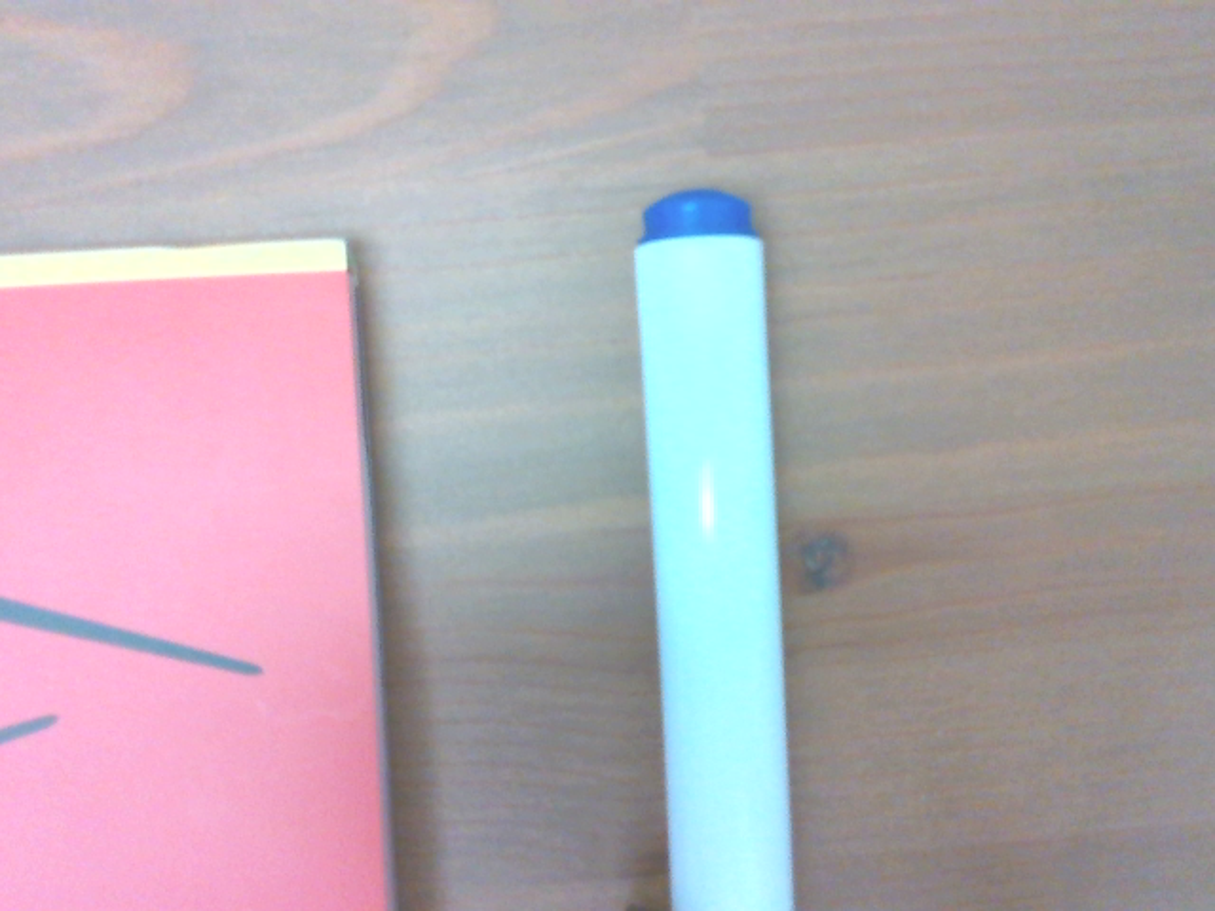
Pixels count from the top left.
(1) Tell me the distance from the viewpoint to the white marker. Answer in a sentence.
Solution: I'd estimate 128 millimeters.
